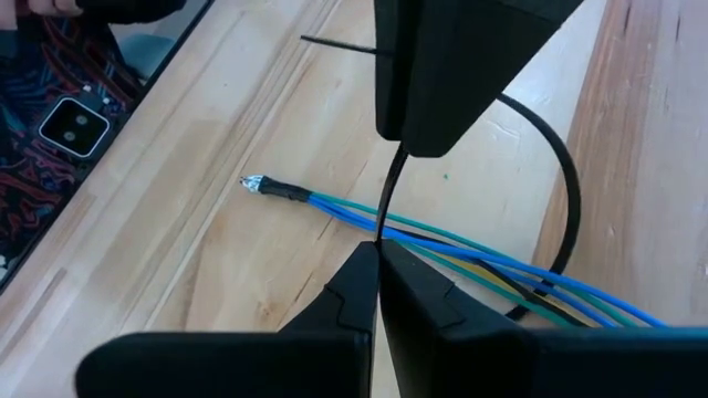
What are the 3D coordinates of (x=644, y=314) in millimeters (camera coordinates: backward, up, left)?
(-123, -39, -100)

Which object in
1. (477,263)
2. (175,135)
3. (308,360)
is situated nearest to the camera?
(308,360)

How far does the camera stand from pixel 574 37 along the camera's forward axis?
182 millimetres

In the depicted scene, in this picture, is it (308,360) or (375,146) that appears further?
(375,146)

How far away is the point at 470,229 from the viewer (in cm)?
16.4

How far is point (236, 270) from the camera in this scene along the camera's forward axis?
0.725ft

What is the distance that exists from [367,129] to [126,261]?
215mm

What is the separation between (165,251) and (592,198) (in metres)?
0.266

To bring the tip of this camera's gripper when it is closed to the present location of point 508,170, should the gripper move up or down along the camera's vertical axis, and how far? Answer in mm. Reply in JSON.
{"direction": "up", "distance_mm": 32}

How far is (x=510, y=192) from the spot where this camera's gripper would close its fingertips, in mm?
83

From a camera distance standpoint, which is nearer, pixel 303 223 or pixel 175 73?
pixel 303 223

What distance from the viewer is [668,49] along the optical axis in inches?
6.24

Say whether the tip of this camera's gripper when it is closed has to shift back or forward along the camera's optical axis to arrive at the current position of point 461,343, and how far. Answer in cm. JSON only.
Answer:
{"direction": "back", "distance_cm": 6.0}

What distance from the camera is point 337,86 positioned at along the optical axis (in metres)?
0.249

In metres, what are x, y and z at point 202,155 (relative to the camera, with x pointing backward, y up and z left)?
(-0.291, 0.036, 0.122)

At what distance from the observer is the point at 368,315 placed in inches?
2.44

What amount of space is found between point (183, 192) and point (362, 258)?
0.236m

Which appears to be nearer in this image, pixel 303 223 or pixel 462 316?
pixel 462 316

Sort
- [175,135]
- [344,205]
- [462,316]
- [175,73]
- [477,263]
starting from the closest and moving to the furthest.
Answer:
[462,316], [477,263], [344,205], [175,135], [175,73]

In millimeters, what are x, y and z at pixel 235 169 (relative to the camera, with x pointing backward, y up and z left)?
(-262, 22, 87)

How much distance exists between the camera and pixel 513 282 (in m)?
0.145

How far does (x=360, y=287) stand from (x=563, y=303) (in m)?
0.102

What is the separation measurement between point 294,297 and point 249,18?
0.296m

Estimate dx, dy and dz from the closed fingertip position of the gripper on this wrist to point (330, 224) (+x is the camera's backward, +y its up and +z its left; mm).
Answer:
(-91, 5, 24)

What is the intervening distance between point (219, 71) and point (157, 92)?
0.087 meters

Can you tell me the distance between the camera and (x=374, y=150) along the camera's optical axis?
0.685ft

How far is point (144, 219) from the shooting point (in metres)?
0.291
